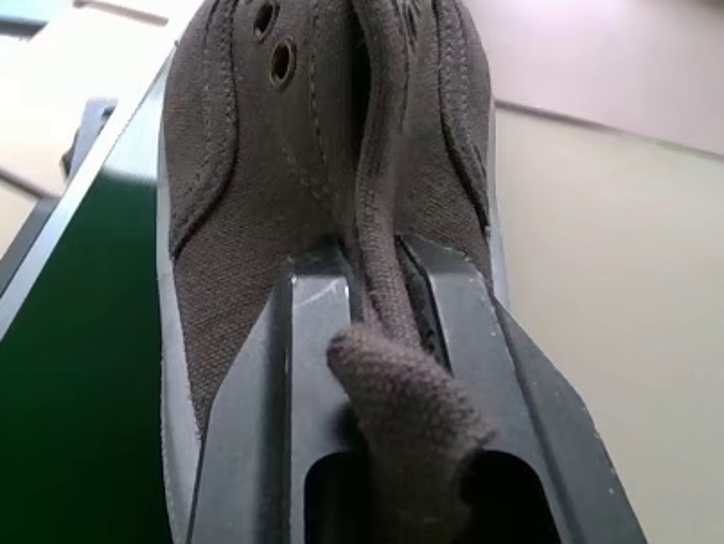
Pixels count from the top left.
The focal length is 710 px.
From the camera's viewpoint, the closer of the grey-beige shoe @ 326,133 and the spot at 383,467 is the spot at 383,467.
